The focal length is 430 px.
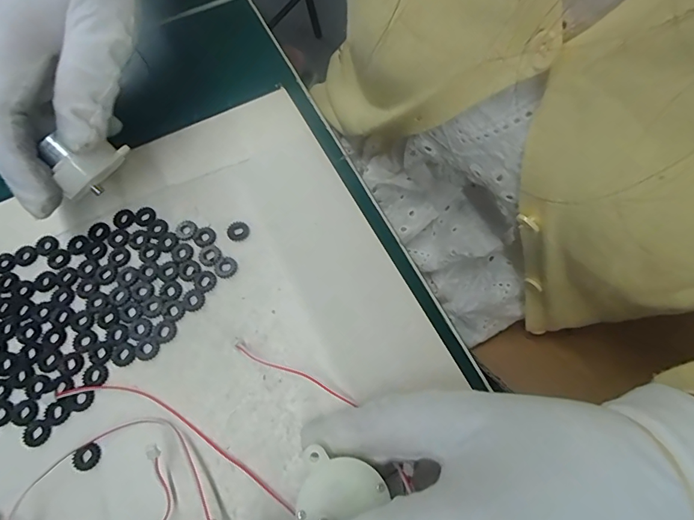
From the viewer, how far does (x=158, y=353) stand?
0.641 ft

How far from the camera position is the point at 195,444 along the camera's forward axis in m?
0.179

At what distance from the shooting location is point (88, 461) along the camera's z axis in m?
0.176

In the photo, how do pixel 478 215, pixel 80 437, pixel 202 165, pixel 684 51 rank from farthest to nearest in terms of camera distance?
1. pixel 478 215
2. pixel 202 165
3. pixel 80 437
4. pixel 684 51

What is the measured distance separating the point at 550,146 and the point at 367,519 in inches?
6.12

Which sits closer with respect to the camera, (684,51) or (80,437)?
(684,51)

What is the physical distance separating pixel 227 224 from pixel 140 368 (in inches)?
3.08

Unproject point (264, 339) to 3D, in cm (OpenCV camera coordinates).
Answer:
(-3.7, 3.6, 19.6)

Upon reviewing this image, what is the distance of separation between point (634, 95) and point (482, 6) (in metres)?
0.064

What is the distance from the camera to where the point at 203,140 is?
24.7cm

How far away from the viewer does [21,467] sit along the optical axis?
0.582 feet

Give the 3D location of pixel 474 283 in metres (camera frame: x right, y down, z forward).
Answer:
(0.098, 0.018, 0.332)

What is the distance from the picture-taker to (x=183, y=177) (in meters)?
0.235

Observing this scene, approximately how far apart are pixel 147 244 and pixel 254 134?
8.5cm

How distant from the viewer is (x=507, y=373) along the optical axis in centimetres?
32.0

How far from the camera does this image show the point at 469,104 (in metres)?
0.196

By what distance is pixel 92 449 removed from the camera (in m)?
0.179

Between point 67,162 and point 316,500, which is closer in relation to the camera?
point 316,500

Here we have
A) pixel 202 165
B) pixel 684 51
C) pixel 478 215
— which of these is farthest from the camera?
pixel 478 215

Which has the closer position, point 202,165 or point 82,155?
point 82,155

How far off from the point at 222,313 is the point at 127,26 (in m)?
0.140

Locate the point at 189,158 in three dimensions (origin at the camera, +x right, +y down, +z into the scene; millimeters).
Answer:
(-88, -57, 241)

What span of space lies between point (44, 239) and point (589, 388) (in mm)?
333
